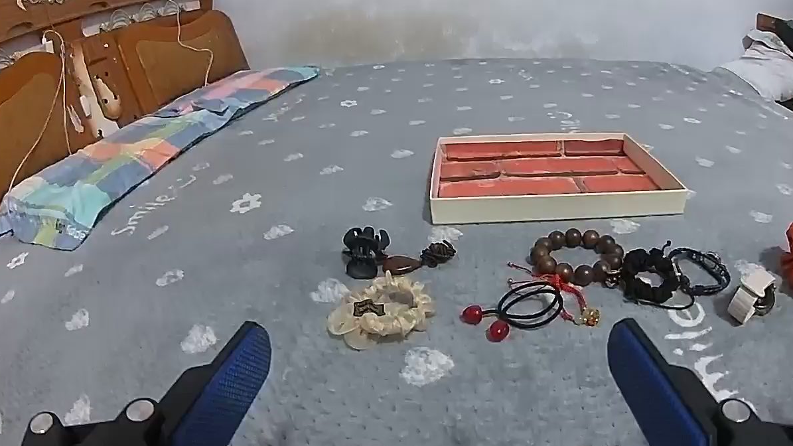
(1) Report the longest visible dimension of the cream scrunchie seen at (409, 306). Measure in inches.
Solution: It's 3.1in long.
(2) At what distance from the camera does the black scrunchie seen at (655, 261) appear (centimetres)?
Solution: Somewhere near 35.4cm.
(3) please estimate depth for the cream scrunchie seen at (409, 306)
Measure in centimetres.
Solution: Around 34.4cm.
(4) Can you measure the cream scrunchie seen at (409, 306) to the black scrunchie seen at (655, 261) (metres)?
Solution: Around 0.237m, point to point.
